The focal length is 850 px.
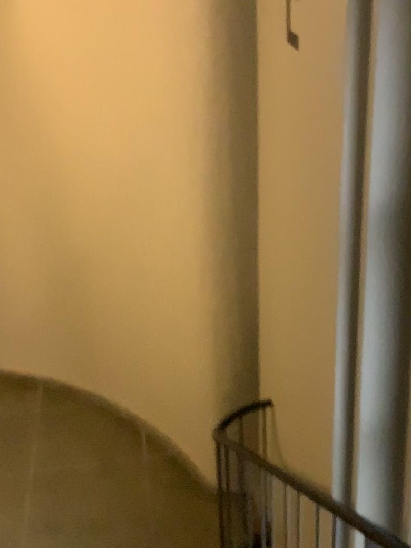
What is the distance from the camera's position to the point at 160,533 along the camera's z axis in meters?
4.87

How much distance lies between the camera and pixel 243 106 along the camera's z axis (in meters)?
4.14

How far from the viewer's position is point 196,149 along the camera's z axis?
14.2ft

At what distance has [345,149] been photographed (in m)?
2.69

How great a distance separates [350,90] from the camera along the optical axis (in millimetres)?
2616

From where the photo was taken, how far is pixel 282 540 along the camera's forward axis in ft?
9.58

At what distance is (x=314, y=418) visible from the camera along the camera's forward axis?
12.0 ft

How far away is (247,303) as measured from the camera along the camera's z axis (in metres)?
4.57

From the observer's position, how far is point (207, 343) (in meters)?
4.78

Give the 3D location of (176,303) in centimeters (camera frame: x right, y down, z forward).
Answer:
(-17, 17, 492)

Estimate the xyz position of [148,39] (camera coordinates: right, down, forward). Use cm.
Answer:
(-29, -122, 442)

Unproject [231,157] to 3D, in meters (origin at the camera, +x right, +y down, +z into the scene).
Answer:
(0.13, -0.58, 4.28)
